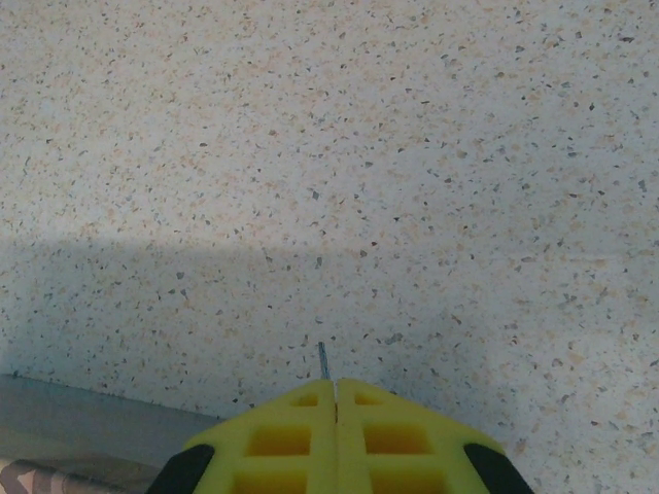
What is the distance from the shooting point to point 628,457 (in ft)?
0.449

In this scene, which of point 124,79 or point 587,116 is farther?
point 124,79

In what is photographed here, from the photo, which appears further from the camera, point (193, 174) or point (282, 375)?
point (193, 174)

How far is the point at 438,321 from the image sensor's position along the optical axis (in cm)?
16.3

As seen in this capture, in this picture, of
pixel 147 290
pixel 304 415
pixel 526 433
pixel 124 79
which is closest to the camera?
pixel 304 415

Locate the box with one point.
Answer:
(41, 475)

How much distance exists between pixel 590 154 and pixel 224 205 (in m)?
0.163

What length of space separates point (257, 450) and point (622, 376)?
13.7 cm

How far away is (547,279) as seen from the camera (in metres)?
0.155

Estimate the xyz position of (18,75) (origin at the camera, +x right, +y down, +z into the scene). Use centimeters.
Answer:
(-20.8, -11.7, 26.5)

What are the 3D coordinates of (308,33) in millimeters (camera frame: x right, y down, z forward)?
(-12, -114, 210)

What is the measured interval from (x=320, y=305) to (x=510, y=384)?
0.081m

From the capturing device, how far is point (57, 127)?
24.5cm

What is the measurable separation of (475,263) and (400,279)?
0.031 metres

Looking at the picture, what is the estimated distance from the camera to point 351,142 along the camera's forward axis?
190 mm

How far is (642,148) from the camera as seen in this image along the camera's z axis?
156 millimetres

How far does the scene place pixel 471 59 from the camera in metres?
0.182

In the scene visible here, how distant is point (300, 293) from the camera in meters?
0.181
